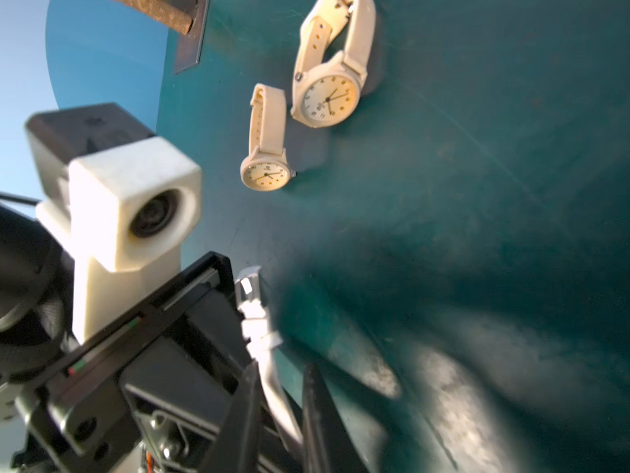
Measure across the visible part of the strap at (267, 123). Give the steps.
Physical size ≈ 3.7 cm
Endpoints: (266, 152), (269, 86)
Size in the image = √((269 − 266)² + (152 − 86)²) = 66 px
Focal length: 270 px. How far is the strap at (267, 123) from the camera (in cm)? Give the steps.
Depth = focal length × physical size ÷ size in the image = 270 × 3.7 ÷ 66 = 15.1 cm
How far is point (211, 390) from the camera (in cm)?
10.3
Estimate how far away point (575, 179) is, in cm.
8.0
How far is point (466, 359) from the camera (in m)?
0.097
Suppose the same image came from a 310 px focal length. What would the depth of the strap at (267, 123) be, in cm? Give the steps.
Depth = focal length × physical size ÷ size in the image = 310 × 3.7 ÷ 66 = 17.4 cm
